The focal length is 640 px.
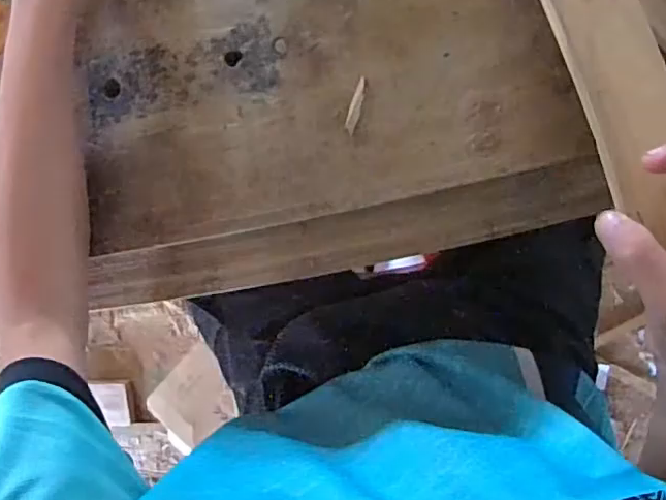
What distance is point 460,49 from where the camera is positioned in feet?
1.032

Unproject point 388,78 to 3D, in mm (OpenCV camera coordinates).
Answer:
(29, -88, 320)

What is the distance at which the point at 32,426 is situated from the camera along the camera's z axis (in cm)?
25.1

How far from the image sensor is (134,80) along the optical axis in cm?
33.5

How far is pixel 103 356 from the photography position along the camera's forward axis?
4.053ft

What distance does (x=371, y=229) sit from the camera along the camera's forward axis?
13.46 inches

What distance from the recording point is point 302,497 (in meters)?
0.285

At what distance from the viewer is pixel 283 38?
326mm

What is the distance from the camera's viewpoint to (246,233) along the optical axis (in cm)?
34.4

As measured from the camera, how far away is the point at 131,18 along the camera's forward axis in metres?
0.334
